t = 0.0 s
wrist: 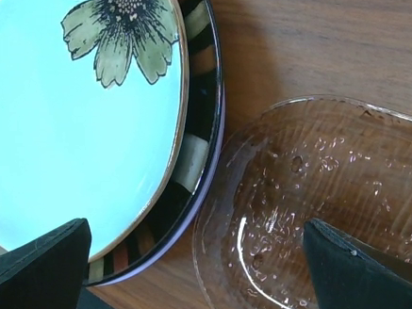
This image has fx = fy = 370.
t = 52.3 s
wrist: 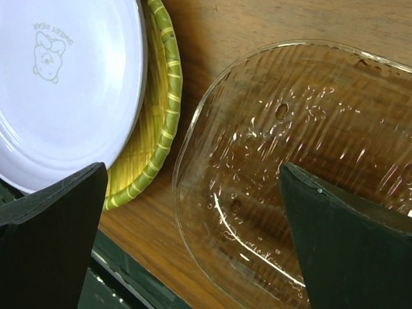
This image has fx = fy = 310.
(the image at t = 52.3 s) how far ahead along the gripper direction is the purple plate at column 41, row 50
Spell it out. eleven centimetres
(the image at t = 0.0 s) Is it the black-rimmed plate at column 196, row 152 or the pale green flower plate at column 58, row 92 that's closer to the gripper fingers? the black-rimmed plate
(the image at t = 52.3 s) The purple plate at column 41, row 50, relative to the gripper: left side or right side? left
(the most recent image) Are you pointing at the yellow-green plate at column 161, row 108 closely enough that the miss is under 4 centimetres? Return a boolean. true
